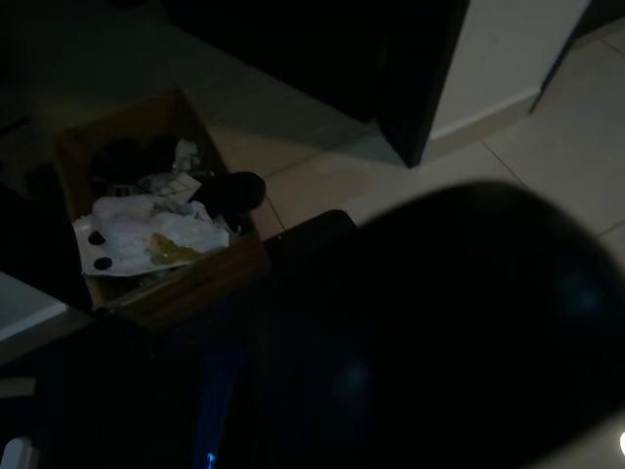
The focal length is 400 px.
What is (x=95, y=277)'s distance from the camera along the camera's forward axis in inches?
27.24

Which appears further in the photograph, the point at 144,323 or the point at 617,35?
the point at 617,35

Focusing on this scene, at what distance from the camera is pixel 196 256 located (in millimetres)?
716

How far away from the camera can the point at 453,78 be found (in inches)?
30.92

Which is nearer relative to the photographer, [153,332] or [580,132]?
[153,332]

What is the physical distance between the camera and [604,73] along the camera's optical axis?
3.663 ft

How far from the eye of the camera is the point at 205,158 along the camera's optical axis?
93.3 centimetres

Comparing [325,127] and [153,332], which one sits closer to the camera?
[153,332]

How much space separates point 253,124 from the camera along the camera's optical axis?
1089 mm

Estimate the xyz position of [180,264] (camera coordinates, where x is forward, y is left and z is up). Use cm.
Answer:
(70.4, 23.0, -6.0)

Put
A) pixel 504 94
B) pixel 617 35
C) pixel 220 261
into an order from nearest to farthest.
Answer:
pixel 220 261, pixel 504 94, pixel 617 35

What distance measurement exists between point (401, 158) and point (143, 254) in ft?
2.15

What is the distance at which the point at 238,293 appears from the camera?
0.85 m

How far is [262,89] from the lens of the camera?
1.16 m

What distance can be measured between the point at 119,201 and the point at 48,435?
45.1 cm

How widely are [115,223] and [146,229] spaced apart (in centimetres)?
5.3

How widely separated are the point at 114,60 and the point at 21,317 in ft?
2.84

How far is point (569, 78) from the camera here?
43.89 inches

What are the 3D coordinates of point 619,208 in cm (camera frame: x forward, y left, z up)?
(91.2, -71.9, 5.0)

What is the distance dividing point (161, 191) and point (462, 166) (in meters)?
0.71

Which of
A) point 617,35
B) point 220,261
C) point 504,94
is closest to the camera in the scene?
point 220,261

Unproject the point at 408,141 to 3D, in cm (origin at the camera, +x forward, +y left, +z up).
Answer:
(94.8, -23.6, 21.3)

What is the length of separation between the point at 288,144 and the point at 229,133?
16.9 cm
